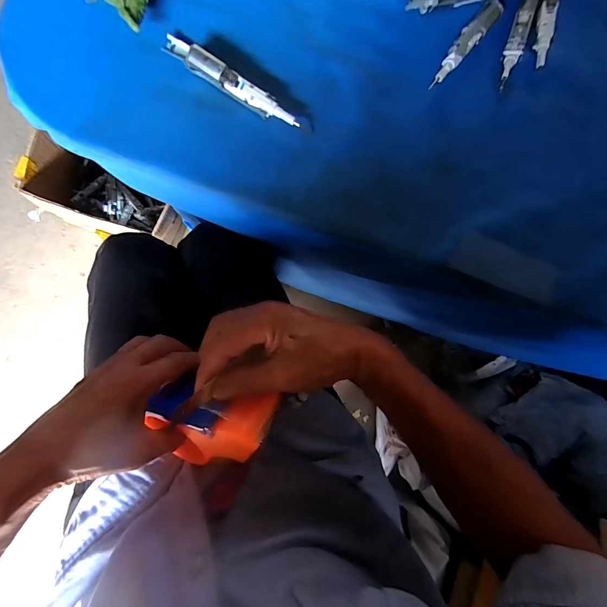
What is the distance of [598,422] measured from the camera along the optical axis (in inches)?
28.58

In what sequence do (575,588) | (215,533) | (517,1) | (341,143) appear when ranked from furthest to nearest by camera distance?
(517,1)
(341,143)
(215,533)
(575,588)

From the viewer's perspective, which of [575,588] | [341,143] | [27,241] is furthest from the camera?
[27,241]

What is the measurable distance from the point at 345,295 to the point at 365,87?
0.324 m

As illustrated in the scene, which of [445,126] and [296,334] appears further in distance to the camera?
[445,126]

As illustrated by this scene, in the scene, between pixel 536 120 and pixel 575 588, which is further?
pixel 536 120

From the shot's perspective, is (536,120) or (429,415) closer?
(429,415)

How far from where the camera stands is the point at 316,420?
378 mm

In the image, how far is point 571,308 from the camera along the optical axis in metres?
0.354

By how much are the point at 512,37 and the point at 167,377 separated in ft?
1.559

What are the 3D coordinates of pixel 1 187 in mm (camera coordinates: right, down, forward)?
(-761, -291, 815)

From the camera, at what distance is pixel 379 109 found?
1.090 feet

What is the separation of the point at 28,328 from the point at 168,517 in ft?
2.576

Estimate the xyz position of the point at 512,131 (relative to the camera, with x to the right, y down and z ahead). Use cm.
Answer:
(21.4, -17.6, 35.5)

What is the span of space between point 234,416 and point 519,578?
0.751 feet

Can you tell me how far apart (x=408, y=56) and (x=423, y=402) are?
13.10 inches

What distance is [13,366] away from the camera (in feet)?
2.681

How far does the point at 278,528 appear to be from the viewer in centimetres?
29.2

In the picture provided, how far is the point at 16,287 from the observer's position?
0.823 meters

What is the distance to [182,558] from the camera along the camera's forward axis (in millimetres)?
269

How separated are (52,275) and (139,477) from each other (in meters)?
0.730

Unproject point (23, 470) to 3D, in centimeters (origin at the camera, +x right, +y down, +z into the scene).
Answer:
(-19.8, 11.8, 22.7)

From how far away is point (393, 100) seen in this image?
1.094 feet
